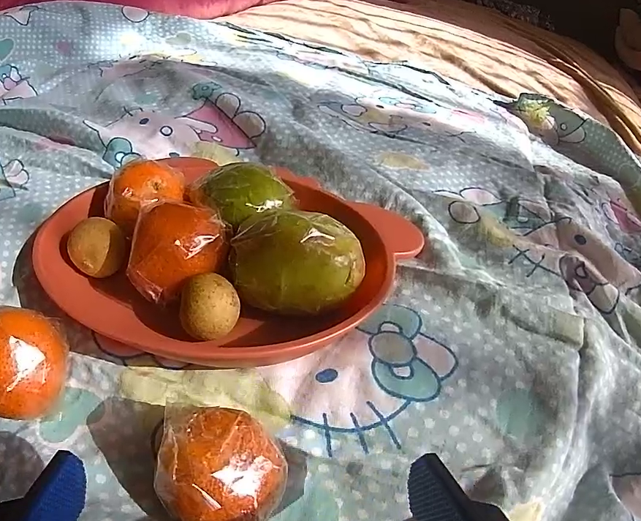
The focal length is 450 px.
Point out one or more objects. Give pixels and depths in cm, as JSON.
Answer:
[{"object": "wrapped orange", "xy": [219, 470], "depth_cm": 10.7}]

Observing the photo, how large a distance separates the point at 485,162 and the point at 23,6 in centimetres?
49.9

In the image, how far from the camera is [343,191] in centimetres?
23.8

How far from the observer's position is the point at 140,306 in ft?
0.564

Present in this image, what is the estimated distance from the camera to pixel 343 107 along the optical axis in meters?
0.347

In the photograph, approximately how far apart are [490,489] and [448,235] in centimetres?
13.5

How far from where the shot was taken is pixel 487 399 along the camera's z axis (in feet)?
0.492

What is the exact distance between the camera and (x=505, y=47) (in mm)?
764

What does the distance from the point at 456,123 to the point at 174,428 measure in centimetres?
34.2

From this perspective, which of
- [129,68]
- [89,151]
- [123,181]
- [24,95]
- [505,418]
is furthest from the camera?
[129,68]

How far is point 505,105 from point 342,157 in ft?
1.007

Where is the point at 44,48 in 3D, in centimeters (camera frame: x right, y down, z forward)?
(-27.3, -24.1, 37.2)

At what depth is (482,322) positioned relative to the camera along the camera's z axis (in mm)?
175

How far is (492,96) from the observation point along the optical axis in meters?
0.457

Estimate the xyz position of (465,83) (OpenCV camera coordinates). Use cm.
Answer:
(18.0, -21.7, 49.4)

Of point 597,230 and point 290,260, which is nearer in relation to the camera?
point 290,260

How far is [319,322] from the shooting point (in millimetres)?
163

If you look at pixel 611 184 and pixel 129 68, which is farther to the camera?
pixel 129 68
